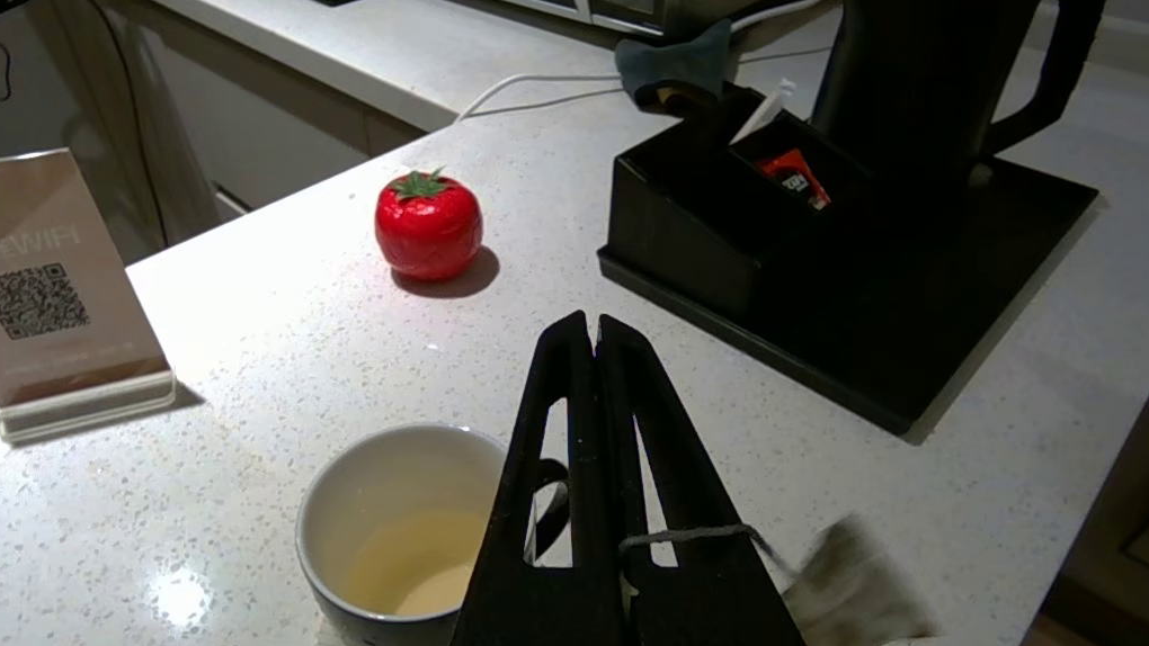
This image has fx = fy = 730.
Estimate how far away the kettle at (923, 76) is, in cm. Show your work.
Physical size ≈ 17.5 cm
Edges: (825, 76), (1079, 76)
Size in the image = 1079 - 825 = 254 px
Distance from the camera = focal length · physical size / size in the image = 730 · 17.5 / 254 = 50.3 cm
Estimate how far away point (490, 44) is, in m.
0.860
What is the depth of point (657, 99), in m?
0.728
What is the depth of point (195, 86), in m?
1.205
